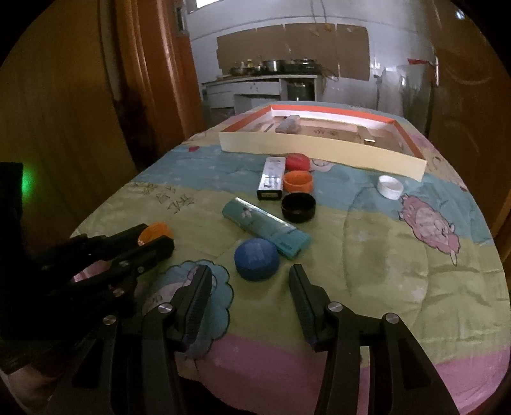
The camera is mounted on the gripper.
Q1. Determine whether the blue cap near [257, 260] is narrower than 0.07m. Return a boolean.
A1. true

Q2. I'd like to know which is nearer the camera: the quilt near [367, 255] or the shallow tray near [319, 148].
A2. quilt

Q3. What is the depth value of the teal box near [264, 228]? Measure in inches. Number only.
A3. 5.9

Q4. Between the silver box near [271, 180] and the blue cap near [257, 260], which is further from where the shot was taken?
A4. silver box

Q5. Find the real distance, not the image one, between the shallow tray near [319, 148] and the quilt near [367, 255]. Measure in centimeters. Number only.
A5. 15.5

